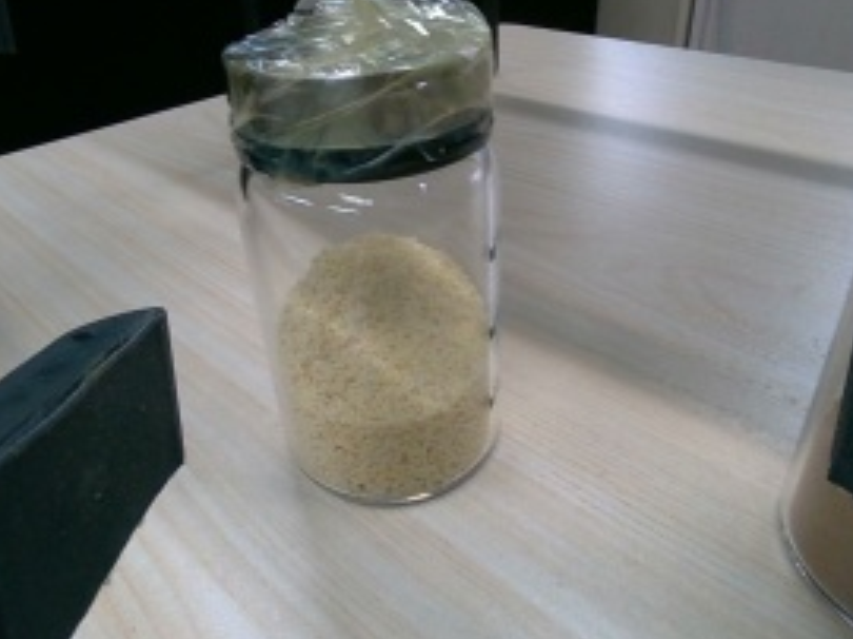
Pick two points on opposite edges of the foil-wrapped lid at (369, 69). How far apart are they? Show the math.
Physical span ~ 5.1 cm
Endpoints: (227, 84), (491, 58)
Apparent span = sqrt((491 - 227)**2 + (84 - 58)**2) = 265 px
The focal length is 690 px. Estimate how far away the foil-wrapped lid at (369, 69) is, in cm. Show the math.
Distance from the camera = focal length * physical span / apparent span = 690 * 5.1 / 265 = 13.3 cm
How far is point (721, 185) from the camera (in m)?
0.334
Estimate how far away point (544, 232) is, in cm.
29.7
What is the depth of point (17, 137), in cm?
108.4
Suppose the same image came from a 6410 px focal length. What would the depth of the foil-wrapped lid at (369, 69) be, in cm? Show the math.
Distance from the camera = focal length * physical span / apparent span = 6410 * 5.1 / 265 = 123.4 cm
